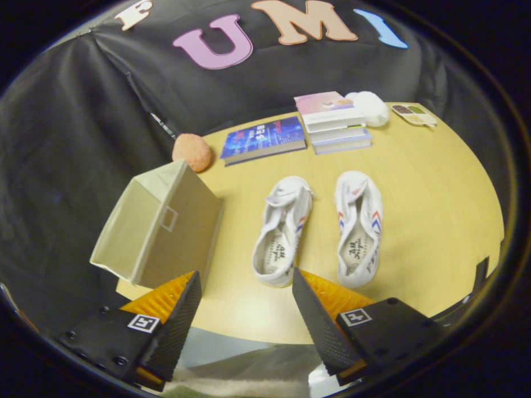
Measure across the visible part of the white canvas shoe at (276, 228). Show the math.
True size ≈ 5.8 cm
Opposite edges: (262, 225), (299, 235)
Size in pixels = √((299 - 262)² + (235 - 225)²) = 38 px
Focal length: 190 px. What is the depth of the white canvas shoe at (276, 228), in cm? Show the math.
Distance from the camera = focal length · true size / size in pixels = 190 · 5.8 / 38 = 29.0 cm
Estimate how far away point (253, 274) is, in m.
0.30
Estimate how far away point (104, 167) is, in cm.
56.8
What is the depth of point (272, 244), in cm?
27.9
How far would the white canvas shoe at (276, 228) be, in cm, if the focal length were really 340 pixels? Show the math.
Distance from the camera = focal length · true size / size in pixels = 340 · 5.8 / 38 = 51.9 cm
